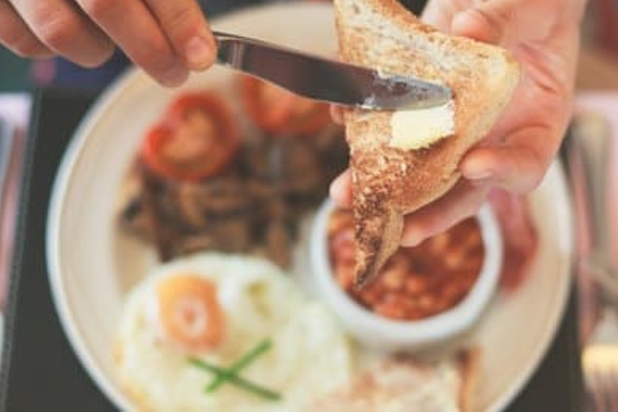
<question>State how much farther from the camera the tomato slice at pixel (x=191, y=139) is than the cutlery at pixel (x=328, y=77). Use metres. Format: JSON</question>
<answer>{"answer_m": 0.144}</answer>
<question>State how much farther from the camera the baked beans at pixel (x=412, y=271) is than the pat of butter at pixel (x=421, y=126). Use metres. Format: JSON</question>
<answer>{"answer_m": 0.107}</answer>
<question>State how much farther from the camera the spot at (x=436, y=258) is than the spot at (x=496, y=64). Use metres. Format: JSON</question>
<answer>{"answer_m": 0.138}</answer>
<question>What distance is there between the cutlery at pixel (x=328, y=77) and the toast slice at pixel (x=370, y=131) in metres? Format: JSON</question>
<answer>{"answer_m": 0.031}</answer>
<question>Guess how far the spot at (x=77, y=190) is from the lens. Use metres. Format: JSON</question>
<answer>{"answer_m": 0.678}</answer>
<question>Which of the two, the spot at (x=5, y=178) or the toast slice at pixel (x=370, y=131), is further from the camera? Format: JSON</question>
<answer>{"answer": "spot at (x=5, y=178)"}</answer>
